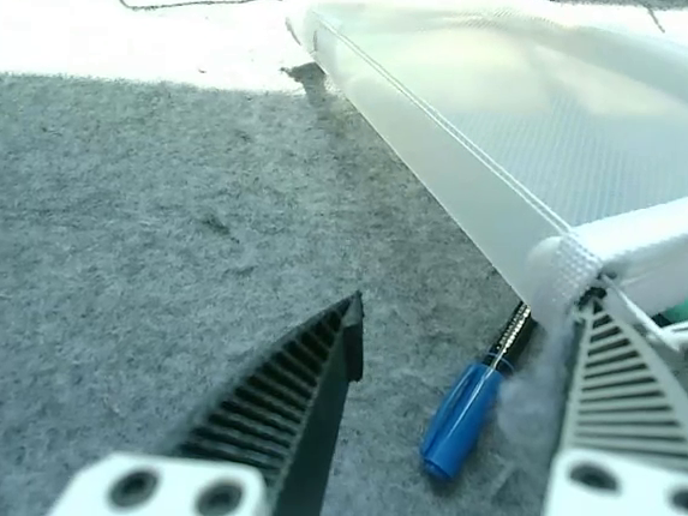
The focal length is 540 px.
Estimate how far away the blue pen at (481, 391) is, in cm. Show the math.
True size ≈ 1.4 cm
Endpoints: (459, 380), (494, 398)
Size in the image = √((494 − 459)² + (398 − 380)²) = 39 px
Distance from the camera = focal length × true size ÷ size in the image = 540 × 1.4 ÷ 39 = 19.4 cm
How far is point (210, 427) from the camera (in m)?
0.09
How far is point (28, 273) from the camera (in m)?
0.22
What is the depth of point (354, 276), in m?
0.22
